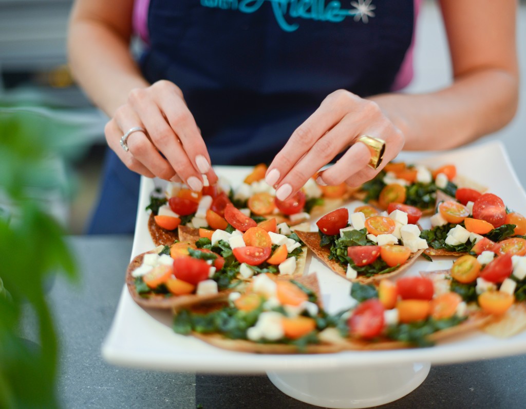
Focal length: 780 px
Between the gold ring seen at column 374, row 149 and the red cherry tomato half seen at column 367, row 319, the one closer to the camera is the red cherry tomato half.
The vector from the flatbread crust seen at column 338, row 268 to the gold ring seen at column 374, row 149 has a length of 9.0 cm.
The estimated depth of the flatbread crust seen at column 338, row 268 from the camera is 57.5 cm.
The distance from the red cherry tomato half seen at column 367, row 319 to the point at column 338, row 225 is 14.1 cm.
